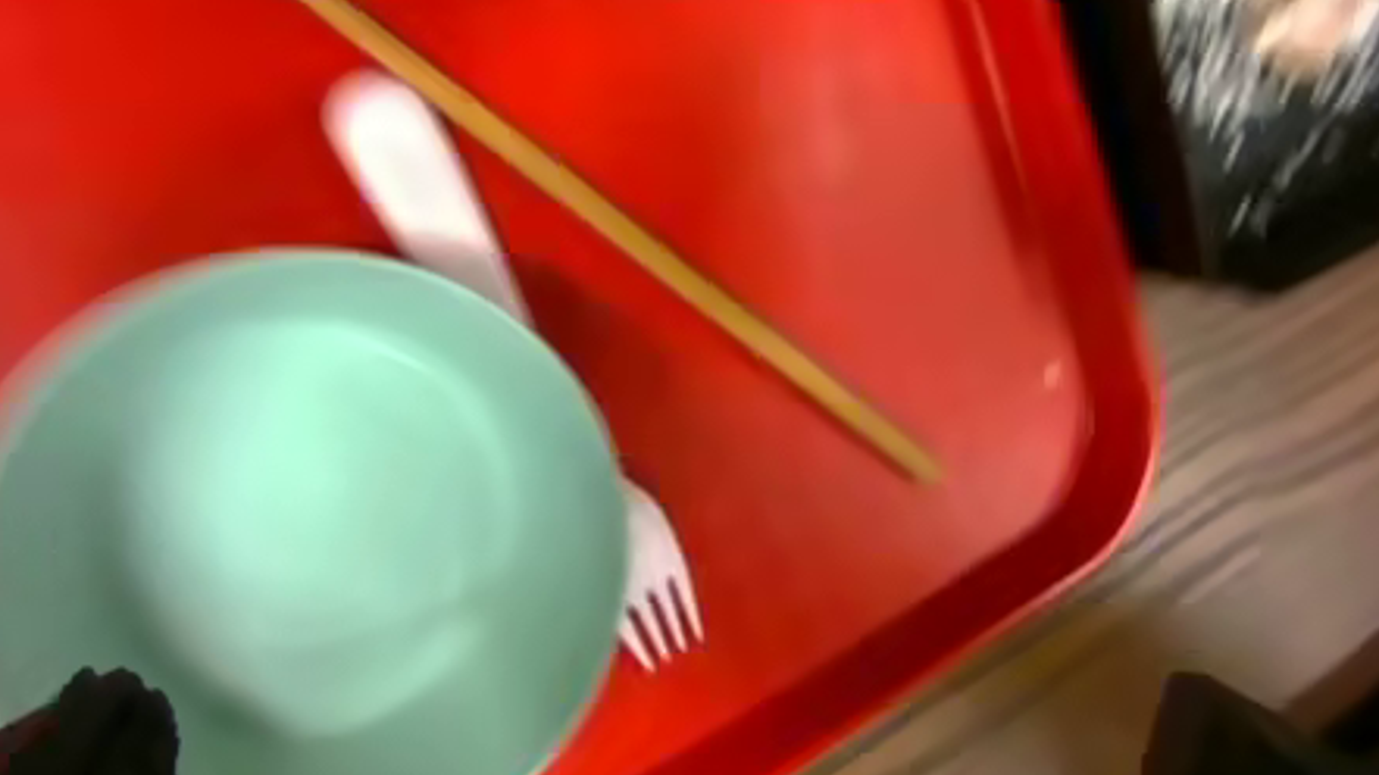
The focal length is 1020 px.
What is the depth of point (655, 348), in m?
0.26
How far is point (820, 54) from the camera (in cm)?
27.0
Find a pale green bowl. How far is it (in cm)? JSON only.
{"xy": [270, 554], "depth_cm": 22.3}
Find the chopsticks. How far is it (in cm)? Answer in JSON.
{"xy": [567, 198], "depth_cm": 24.2}
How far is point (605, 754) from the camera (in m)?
0.26
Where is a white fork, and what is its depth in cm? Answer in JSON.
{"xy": [426, 148], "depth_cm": 22.5}
